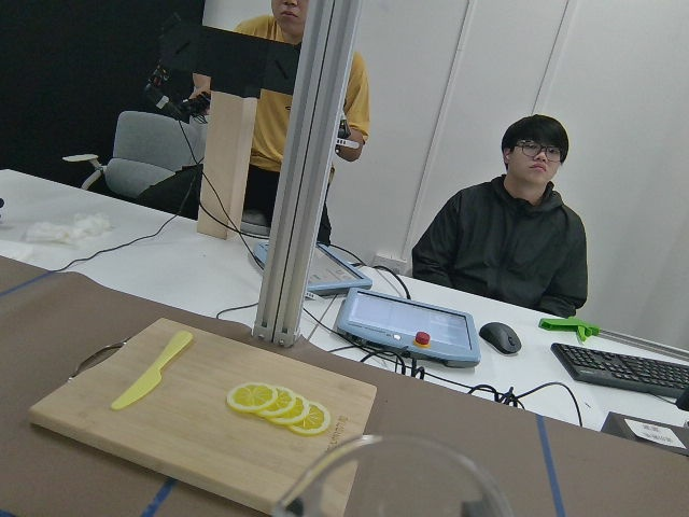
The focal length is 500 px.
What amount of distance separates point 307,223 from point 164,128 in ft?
6.667

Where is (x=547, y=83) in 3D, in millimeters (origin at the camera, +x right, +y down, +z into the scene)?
(937, -805, 2311)

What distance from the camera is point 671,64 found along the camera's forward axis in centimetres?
220.7

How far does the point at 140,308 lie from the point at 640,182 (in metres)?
2.394

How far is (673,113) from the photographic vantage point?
89.06 inches

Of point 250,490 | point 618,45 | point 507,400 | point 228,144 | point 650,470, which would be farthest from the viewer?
point 618,45

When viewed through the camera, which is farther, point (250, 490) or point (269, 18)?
point (269, 18)

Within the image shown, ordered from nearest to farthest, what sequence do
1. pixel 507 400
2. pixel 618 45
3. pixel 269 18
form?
1. pixel 507 400
2. pixel 269 18
3. pixel 618 45

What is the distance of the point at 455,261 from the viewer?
1662 millimetres

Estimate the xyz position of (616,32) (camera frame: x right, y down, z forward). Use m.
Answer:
(1.205, -0.998, 2.209)

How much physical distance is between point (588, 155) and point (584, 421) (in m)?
1.820

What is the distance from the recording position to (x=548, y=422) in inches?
27.73

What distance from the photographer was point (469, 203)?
1640 millimetres

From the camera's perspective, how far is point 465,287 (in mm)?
1648

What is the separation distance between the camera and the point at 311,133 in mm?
641

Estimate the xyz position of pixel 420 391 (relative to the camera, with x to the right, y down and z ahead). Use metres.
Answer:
(0.107, 0.193, 0.714)

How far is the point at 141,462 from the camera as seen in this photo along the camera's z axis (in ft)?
1.613

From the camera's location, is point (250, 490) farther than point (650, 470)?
No

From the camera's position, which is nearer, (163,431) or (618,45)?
(163,431)

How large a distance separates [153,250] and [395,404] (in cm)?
82.8

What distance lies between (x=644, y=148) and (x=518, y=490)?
2.269m

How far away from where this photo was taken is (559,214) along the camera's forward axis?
1559mm

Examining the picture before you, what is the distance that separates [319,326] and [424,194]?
65.42 inches
